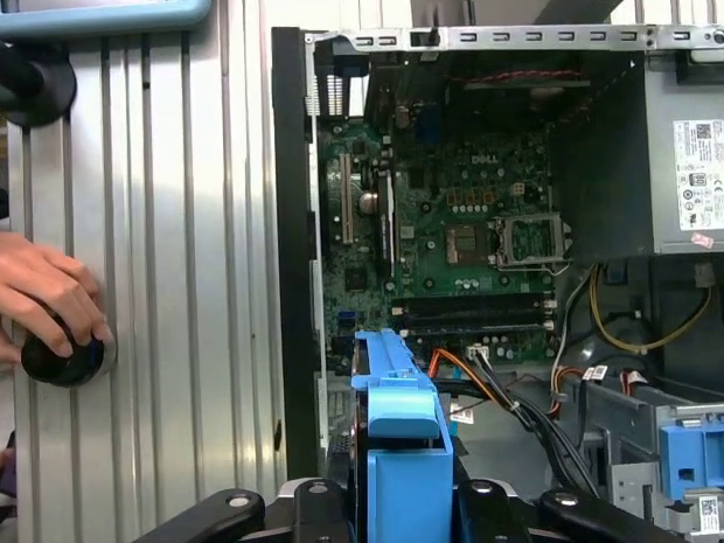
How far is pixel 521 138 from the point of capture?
46.5 cm

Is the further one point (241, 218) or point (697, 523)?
point (241, 218)

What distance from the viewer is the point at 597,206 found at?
1.283 ft

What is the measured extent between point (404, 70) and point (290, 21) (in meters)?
0.211

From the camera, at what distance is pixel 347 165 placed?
17.44 inches

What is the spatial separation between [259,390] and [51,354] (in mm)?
186

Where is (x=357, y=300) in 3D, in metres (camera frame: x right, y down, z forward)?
(-0.004, 0.028, 0.450)

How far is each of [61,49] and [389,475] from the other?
544 mm

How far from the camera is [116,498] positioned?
0.450 meters

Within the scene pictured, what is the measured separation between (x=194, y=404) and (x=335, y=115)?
0.317 metres

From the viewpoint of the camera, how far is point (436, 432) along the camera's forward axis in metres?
0.115

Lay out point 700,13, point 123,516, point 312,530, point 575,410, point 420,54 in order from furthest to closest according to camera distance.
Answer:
point 700,13 > point 123,516 > point 575,410 > point 420,54 > point 312,530

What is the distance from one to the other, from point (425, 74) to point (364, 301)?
0.689 ft

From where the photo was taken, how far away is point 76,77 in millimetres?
468

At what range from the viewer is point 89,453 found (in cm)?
45.1

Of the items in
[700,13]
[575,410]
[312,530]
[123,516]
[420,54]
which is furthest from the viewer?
[700,13]

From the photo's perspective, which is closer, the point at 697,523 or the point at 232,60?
the point at 697,523

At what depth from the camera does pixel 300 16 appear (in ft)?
1.575

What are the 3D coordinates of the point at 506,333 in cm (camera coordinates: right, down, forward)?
(13.9, 6.0, 44.7)

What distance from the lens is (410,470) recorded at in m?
0.113

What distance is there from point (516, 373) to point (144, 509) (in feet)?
1.290

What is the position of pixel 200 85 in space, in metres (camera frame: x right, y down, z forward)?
(-0.165, -0.189, 0.473)

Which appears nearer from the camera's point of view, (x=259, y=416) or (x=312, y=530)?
(x=312, y=530)
